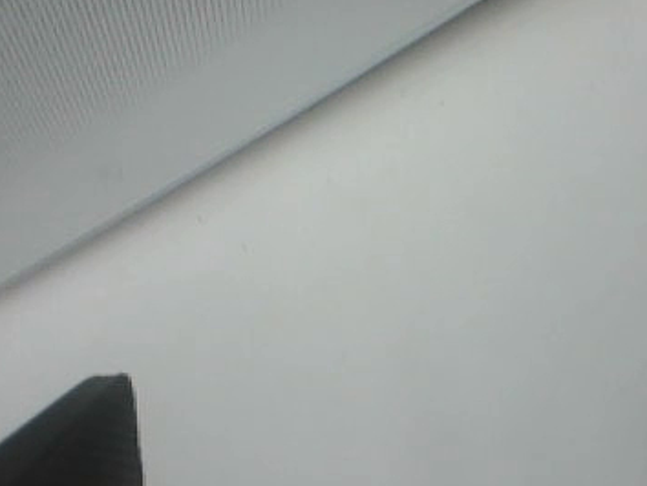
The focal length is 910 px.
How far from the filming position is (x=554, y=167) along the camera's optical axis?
0.269 metres

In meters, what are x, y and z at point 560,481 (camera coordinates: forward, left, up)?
(0.244, -0.063, -0.064)

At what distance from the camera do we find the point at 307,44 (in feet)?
0.972

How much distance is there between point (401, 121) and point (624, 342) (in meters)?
0.117

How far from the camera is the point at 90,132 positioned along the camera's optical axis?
330 millimetres

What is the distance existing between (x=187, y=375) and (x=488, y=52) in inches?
6.66

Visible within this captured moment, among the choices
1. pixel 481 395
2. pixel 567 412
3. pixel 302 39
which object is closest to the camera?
pixel 567 412

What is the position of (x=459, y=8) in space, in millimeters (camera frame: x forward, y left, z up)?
(285, -43, 75)

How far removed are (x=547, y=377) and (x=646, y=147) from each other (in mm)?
70

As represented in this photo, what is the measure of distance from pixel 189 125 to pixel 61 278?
0.152 metres

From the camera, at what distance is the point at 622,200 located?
0.823ft

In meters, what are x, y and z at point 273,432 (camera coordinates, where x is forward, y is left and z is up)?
(0.323, 0.017, -0.066)

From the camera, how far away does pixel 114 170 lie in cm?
35.8

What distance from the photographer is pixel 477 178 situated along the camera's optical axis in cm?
28.9

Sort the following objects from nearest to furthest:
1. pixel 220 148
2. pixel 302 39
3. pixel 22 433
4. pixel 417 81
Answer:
pixel 22 433 → pixel 302 39 → pixel 417 81 → pixel 220 148

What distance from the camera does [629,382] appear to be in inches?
9.32

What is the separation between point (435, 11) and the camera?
285 mm

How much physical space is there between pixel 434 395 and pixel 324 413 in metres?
0.045

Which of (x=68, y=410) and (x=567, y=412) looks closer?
(x=68, y=410)

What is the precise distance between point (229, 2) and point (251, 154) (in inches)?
4.04

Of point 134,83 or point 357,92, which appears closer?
point 134,83

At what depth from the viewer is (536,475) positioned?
0.817 feet

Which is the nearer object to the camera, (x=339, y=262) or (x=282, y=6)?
(x=282, y=6)
